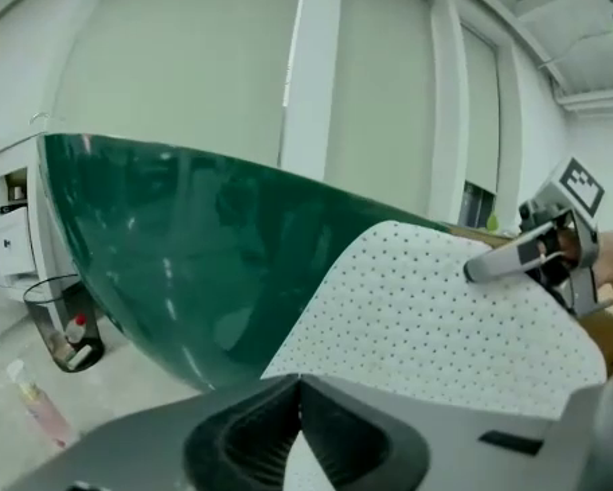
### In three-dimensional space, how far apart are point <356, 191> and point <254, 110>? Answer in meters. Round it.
Approx. 0.71 m

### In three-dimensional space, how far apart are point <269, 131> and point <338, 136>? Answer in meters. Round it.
Approx. 0.37 m

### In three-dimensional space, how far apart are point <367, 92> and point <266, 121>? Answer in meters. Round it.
Approx. 0.63 m

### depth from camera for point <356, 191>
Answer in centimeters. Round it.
Approx. 116 cm

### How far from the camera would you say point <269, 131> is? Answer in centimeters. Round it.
Approx. 102 cm

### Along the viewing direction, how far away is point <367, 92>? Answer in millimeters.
Approx. 1073 mm

